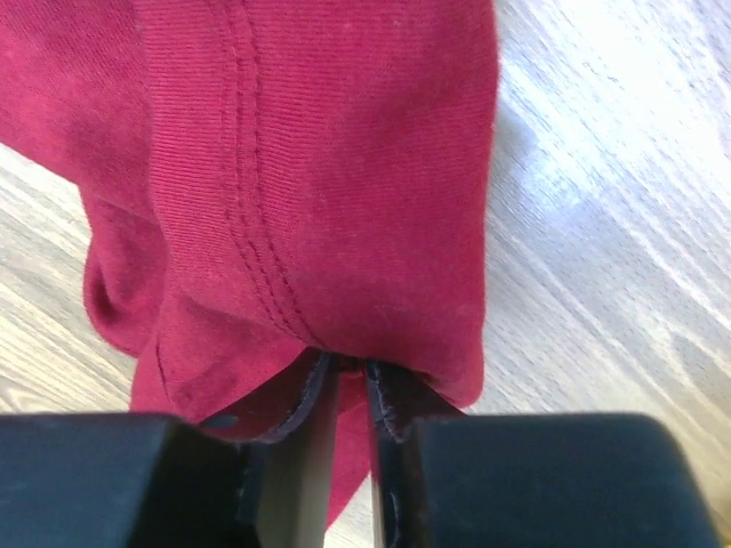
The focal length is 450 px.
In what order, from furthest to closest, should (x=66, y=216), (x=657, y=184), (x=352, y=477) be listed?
(x=352, y=477)
(x=66, y=216)
(x=657, y=184)

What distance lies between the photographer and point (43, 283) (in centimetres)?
16.7

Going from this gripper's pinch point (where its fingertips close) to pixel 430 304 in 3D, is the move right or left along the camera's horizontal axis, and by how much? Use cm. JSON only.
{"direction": "right", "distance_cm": 2.0}

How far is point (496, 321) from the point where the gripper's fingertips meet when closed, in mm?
48

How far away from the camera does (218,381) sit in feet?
0.449

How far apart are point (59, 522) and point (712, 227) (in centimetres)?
15.9

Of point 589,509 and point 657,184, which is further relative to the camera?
point 657,184

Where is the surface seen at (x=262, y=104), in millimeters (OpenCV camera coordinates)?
(-19, -31, 82)

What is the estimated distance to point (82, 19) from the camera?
93 millimetres

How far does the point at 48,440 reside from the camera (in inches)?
1.30

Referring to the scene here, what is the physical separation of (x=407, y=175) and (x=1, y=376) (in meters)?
0.202

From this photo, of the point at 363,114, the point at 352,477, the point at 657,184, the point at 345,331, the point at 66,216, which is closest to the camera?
the point at 363,114

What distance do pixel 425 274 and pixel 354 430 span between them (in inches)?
3.22

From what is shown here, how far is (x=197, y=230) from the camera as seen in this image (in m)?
0.092

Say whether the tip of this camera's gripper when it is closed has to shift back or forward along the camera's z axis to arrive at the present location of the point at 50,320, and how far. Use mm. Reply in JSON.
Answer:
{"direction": "forward", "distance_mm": 25}

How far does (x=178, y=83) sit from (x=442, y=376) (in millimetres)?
92

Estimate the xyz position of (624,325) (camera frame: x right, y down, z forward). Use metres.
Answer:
(0.084, 0.016, 0.146)

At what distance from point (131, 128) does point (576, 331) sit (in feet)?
0.463

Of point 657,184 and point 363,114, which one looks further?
point 657,184

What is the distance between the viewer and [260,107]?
0.082 m

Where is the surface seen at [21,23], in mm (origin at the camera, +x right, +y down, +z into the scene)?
(-74, -54, 95)

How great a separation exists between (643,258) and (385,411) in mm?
102

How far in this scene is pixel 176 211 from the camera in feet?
0.298

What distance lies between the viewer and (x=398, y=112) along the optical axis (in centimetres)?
8.5

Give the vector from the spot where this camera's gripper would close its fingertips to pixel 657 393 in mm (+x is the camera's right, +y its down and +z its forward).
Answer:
(106, 21, 7)

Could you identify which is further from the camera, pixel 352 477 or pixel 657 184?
pixel 352 477

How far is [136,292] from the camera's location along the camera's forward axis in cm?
13.6
